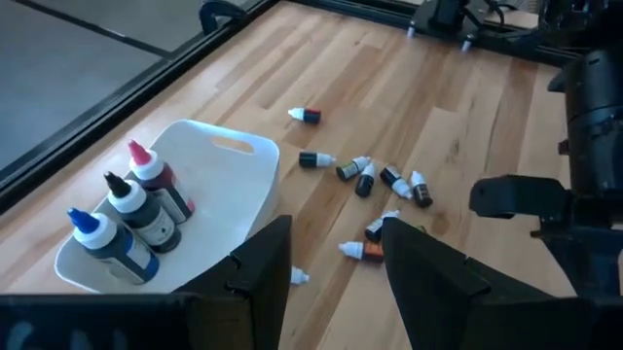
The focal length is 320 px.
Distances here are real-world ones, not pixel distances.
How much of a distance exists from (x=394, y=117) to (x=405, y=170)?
0.10 metres

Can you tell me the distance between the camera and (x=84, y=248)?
276mm

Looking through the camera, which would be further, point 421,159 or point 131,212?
point 421,159

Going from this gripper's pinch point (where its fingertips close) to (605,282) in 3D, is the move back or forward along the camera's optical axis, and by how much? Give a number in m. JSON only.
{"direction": "forward", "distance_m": 0.096}

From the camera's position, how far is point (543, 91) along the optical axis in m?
0.52

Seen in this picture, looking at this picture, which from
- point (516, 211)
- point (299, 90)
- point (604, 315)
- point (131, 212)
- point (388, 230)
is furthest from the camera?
point (299, 90)

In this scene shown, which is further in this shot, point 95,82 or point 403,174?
point 95,82

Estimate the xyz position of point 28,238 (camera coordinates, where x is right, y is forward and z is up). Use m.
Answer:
(-0.331, 0.362, -0.071)

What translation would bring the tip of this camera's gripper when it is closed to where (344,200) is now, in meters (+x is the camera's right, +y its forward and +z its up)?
(0.027, 0.283, -0.009)

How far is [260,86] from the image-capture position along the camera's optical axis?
53.4cm

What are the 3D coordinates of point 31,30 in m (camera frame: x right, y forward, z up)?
(-2.141, 2.367, 1.117)

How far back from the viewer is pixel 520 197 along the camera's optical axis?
207 millimetres

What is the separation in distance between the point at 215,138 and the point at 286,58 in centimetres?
28.3

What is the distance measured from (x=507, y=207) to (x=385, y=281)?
15.9 centimetres

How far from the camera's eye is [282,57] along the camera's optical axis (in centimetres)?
58.5

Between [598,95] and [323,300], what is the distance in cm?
28.6

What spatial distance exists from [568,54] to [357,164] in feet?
1.54

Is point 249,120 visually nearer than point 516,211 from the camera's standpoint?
No

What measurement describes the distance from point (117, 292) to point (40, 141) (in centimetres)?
188.8

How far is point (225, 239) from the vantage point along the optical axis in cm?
35.7

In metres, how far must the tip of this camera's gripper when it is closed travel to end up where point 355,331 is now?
0.23

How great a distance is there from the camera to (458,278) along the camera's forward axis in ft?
0.21

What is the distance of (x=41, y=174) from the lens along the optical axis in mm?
408

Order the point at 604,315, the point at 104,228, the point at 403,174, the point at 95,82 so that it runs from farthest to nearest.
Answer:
1. the point at 95,82
2. the point at 403,174
3. the point at 104,228
4. the point at 604,315

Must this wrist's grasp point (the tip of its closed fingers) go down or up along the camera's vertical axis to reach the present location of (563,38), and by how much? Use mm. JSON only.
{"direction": "up", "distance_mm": 138}

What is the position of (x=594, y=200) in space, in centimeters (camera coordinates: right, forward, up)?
(18.8, 20.9, -1.5)

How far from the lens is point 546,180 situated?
0.685 ft
